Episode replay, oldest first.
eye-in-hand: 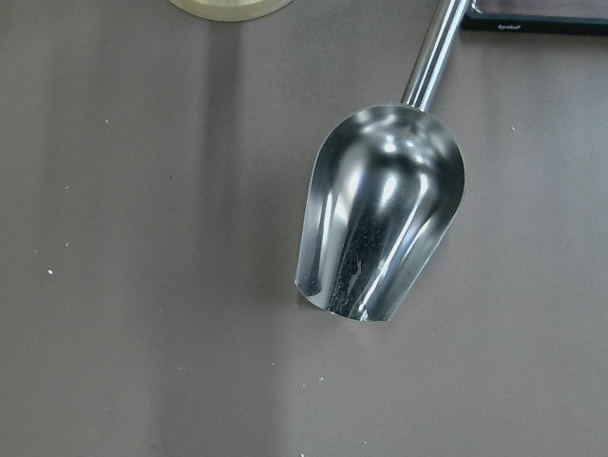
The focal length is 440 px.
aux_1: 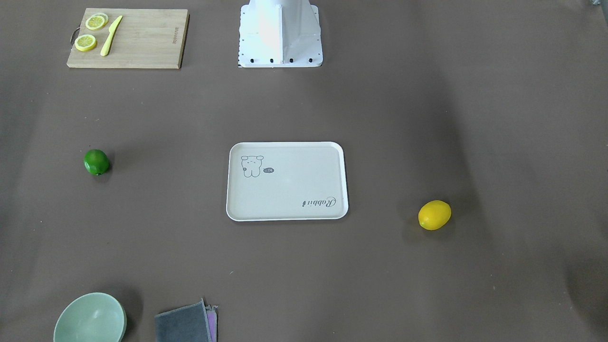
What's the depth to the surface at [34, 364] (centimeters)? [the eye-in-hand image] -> 32.0
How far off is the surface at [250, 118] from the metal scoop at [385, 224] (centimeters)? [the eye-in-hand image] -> 12.7
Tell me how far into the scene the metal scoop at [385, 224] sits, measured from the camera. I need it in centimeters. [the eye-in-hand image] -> 29.8
